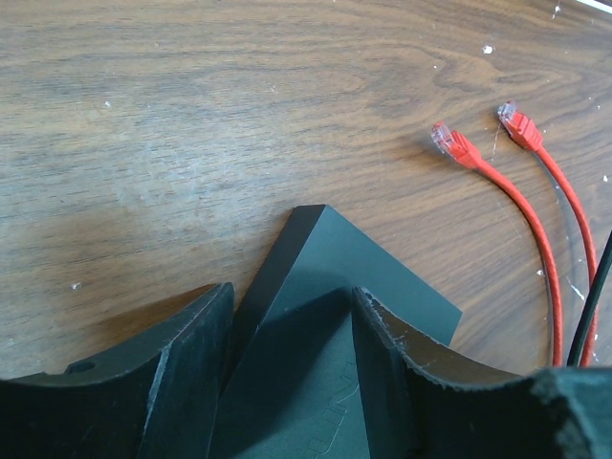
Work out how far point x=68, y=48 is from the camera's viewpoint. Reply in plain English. Point x=68, y=48 sits about 0.12 m away.
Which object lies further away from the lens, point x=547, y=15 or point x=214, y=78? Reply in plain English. Point x=547, y=15 is further.
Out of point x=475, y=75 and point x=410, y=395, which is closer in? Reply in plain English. Point x=410, y=395 is closer.
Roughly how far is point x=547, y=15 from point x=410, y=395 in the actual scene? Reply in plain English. About 0.32 m, straight-line.
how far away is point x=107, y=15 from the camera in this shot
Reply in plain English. The depth is 0.13 m.
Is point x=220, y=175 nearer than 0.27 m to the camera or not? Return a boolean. true
